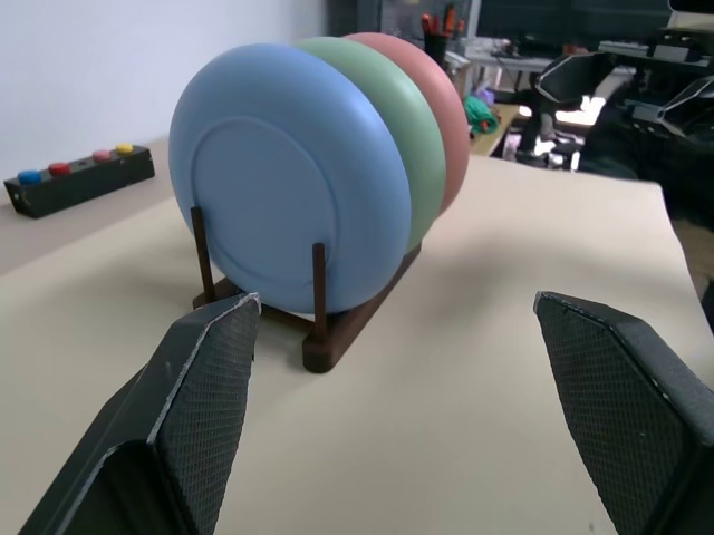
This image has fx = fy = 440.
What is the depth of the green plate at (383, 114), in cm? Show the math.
Actual size ~ 14.4 cm
Endpoints: (342, 39), (438, 213)
Size in the image = sqrt((438 - 342)**2 + (213 - 39)**2) = 199 px
Depth = focal length * actual size / size in the image = 440 * 14.4 / 199 = 31.8 cm
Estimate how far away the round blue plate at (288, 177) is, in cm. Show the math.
Actual size ~ 17.5 cm
Endpoints: (210, 63), (371, 296)
Size in the image = sqrt((371 - 210)**2 + (296 - 63)**2) = 283 px
Depth = focal length * actual size / size in the image = 440 * 17.5 / 283 = 27.2 cm
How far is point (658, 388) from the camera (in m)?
0.063
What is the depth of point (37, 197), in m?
0.497
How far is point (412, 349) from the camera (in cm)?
32.5
